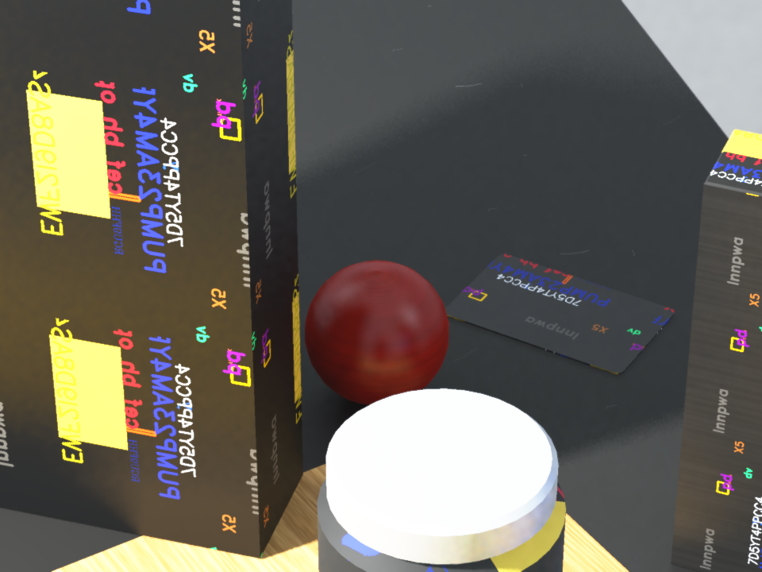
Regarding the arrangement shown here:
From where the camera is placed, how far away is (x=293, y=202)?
90.2 centimetres

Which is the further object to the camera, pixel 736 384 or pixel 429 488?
pixel 736 384

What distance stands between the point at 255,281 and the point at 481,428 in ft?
0.426

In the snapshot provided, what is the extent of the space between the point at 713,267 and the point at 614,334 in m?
0.203

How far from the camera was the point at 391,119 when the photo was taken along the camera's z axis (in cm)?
120.3

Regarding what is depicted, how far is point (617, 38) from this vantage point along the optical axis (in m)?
1.269

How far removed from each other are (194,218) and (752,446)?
21.5cm

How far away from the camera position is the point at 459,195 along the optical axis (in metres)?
1.147

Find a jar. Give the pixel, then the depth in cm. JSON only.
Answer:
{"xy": [440, 488], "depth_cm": 75.2}

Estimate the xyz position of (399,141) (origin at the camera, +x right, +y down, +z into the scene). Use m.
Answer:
(0.009, -0.069, 1.187)

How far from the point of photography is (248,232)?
85.5 cm

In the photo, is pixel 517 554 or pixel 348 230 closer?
pixel 517 554

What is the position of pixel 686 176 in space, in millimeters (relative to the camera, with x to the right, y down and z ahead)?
(142, -51, 1160)

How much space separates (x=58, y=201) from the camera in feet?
2.855

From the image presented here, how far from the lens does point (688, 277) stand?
43.01 inches

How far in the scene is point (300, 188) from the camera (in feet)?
3.780

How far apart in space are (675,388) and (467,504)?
0.976 feet

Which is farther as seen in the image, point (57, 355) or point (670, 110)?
point (670, 110)
